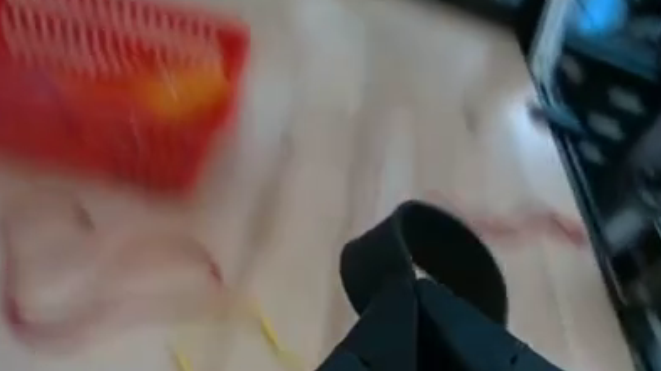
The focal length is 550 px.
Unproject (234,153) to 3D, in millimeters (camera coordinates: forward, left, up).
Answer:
(330, 57, 19)

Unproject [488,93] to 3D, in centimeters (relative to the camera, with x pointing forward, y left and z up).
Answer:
(52.2, -15.4, 9.0)

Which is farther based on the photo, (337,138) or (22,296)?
(337,138)

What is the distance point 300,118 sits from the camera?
38.2 centimetres

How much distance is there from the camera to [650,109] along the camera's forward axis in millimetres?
702

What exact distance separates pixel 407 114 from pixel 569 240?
15.7 centimetres

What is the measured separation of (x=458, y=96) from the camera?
49.2cm

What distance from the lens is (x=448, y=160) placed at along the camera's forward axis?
40.6 cm

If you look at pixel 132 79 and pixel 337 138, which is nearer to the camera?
pixel 132 79

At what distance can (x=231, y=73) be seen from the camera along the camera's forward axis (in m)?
0.311

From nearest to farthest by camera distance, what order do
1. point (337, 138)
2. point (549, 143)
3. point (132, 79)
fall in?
point (132, 79), point (337, 138), point (549, 143)

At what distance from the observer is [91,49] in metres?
0.327

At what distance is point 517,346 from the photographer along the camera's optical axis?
0.073m

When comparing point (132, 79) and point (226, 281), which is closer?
point (226, 281)

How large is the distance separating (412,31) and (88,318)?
454 millimetres

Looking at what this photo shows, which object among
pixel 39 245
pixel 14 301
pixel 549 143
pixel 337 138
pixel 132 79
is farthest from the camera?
pixel 549 143

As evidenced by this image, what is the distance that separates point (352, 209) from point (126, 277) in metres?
0.136

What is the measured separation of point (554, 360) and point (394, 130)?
0.657ft

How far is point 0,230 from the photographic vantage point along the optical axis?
0.240 meters

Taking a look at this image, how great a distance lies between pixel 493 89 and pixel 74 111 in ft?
1.326

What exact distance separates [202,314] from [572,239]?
0.269m

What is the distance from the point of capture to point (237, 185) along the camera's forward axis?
0.311 metres

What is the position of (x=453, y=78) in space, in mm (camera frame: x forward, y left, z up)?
(522, -119, 104)
